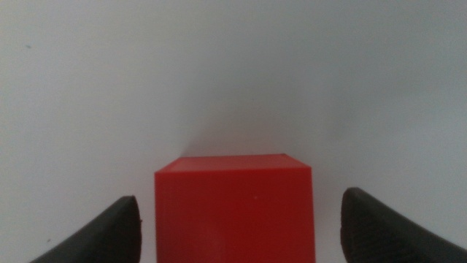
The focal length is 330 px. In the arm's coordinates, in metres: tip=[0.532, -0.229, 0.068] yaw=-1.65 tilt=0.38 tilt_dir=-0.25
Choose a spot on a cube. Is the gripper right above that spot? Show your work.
Cube: pixel (233, 208)
Going straight down, the gripper lands at: (242, 214)
Gap right in the picture ≈ -0.003 m
Gap up in the picture ≈ 0.002 m
Picture right, in the arm's axes = (cos(yaw), sin(yaw)) = (cos(-1.65), sin(-1.65)) = (-0.079, -0.997)
Picture up, in the arm's axes = (-sin(yaw), cos(yaw)) = (0.997, -0.079)
Move = gap right × picture right + gap up × picture up = -0.003 × (-0.079, -0.997) + 0.002 × (0.997, -0.079) = (0.002, 0.003) m
Target = tip + move = (0.532, -0.229) + (0.002, 0.003) = (0.534, -0.226) m
Distance to move = √(0.002² + 0.003²) = 0.004 m
Lined up (within 0.02 m)? 0.004 < 0.02, so yes
